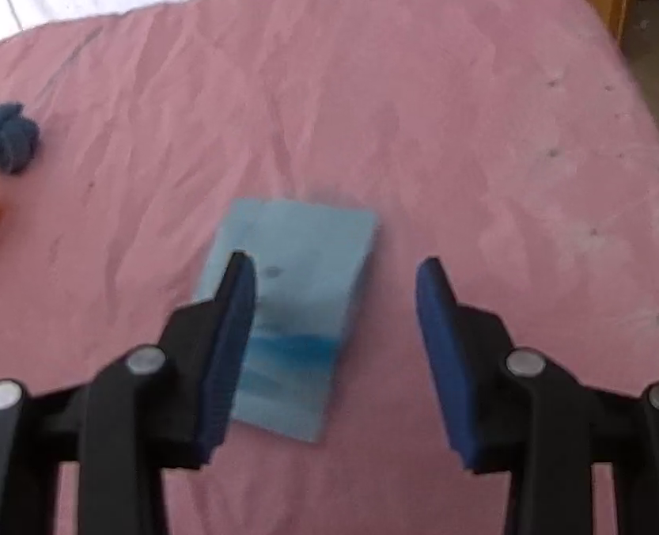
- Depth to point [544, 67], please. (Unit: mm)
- The camera is 181 mm from point [544, 67].
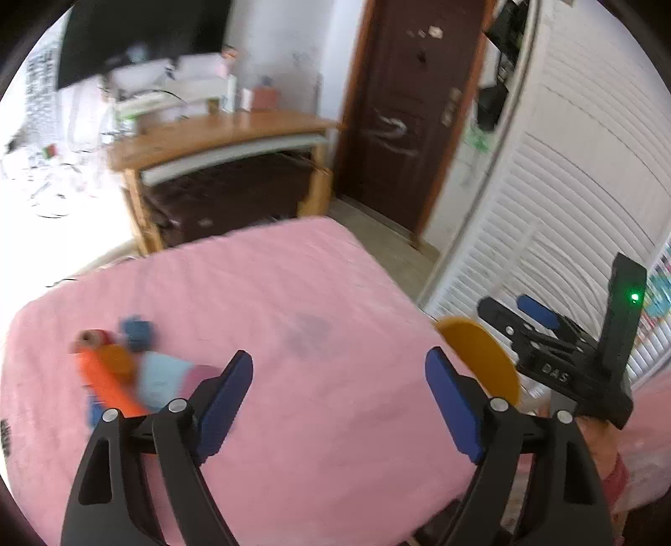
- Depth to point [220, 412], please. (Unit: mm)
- The camera is 75 mm from point [220, 412].
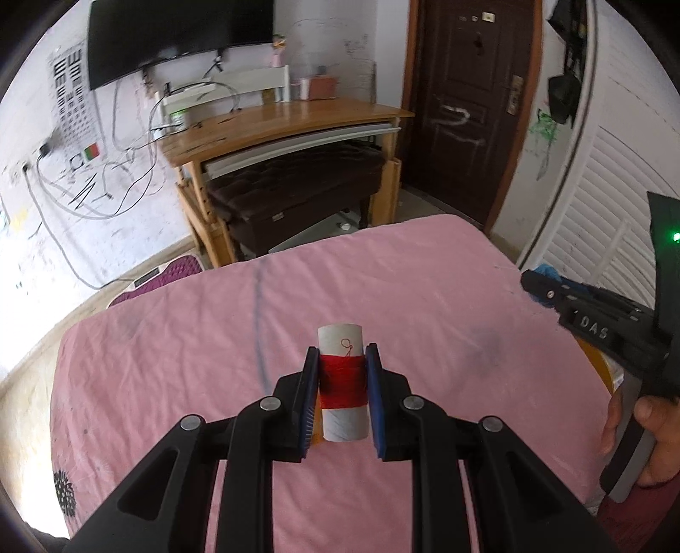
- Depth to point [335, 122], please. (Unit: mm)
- The camera is 888 mm from point [335, 122].
